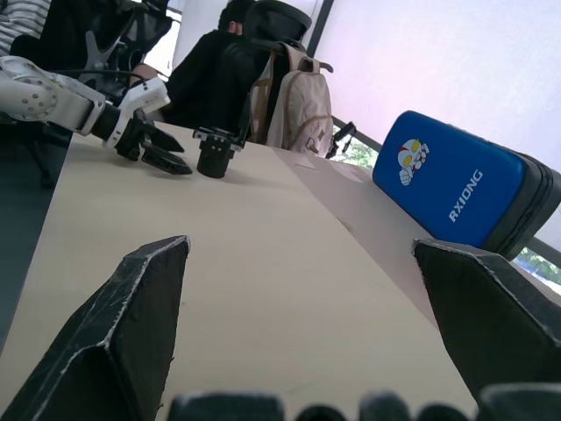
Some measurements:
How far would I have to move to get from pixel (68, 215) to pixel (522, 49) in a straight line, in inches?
41.1 inches
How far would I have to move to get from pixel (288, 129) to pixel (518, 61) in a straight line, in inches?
25.7 inches
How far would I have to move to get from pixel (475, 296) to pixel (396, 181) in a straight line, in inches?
27.7 inches
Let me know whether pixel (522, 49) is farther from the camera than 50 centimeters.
Yes
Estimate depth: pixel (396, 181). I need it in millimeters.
744 millimeters
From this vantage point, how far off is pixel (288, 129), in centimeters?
115.7 centimeters
